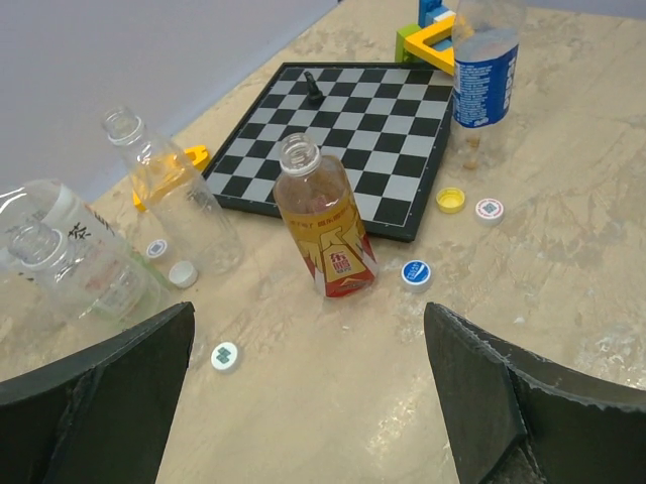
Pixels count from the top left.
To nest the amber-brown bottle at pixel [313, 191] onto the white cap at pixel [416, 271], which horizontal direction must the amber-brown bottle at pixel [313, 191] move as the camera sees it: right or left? right
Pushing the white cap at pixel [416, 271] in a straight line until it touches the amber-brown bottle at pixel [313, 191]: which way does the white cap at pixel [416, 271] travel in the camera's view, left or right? left
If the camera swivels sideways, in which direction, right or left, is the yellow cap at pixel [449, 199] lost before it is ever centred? left
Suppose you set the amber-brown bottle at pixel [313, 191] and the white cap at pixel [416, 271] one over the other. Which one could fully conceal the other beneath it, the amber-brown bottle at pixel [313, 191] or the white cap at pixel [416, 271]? the amber-brown bottle
